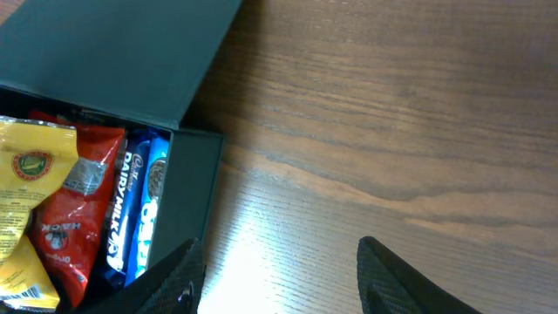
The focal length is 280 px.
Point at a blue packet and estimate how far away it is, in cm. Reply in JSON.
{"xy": [126, 200], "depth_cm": 24.6}
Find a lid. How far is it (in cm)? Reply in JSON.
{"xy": [111, 56], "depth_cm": 21.6}
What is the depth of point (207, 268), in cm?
27.1
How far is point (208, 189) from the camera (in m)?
0.257
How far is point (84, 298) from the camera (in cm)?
25.7
